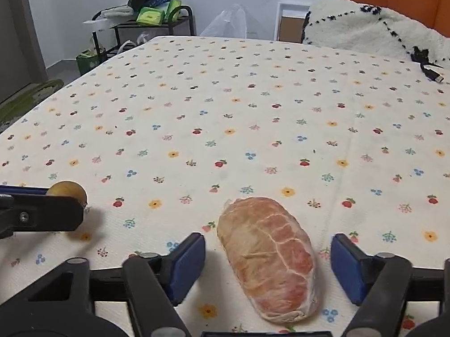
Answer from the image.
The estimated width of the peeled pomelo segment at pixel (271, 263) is 3.8 cm.
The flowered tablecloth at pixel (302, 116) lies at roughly 26.8 cm from the camera.
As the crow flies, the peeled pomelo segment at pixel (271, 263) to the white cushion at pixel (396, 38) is 65.4 cm.
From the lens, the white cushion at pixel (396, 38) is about 64.7 cm away.
